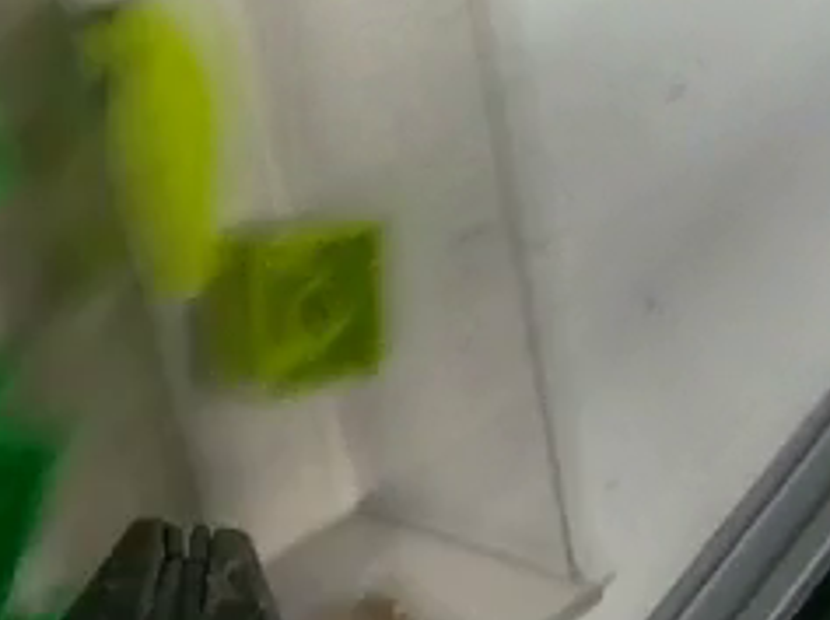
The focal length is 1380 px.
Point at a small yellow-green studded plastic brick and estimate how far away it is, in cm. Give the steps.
Location: (292, 310)
Opposite edges: (208, 306), (383, 306)
Apparent size = 383 - 208 = 175 px
Actual size: about 3.5 cm
Distance from the camera = focal length * actual size / apparent size = 1380 * 3.5 / 175 = 27.6 cm
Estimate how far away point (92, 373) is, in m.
0.260
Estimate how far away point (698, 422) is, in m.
0.391
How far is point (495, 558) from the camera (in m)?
0.287
